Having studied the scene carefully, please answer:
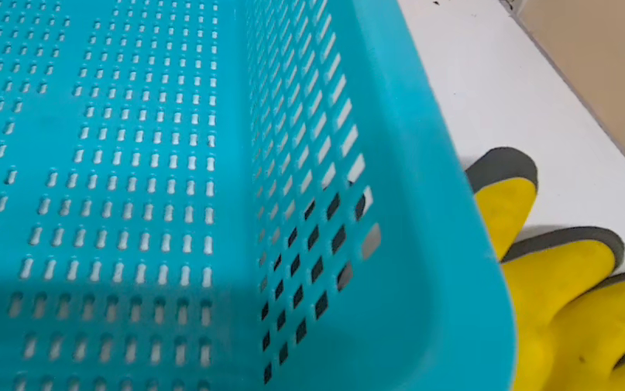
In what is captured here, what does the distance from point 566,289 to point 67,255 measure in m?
0.196

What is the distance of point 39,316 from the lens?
177 mm

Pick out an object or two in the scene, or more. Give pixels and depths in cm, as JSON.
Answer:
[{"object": "yellow glove", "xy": [589, 355], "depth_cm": 19.6}]

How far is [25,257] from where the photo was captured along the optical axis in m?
0.191

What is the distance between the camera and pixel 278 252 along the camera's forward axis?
0.181 metres

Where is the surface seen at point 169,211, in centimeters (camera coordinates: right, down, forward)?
(-6.4, 0.7, 22.3)

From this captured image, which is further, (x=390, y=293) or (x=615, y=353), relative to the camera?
(x=615, y=353)

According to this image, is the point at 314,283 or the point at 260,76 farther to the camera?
the point at 260,76

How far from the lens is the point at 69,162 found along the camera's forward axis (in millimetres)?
226

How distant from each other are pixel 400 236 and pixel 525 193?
14.5 centimetres

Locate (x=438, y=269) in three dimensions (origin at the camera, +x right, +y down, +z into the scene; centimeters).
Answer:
(2.2, 1.2, 9.9)

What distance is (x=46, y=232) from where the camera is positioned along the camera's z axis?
200 millimetres

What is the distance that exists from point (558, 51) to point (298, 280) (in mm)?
344

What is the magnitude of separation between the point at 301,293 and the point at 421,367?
0.234 feet

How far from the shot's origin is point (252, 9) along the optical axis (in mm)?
293

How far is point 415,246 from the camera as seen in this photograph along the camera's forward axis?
0.104 metres

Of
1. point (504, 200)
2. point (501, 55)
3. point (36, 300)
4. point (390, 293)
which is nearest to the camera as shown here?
point (390, 293)

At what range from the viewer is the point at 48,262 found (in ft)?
0.632
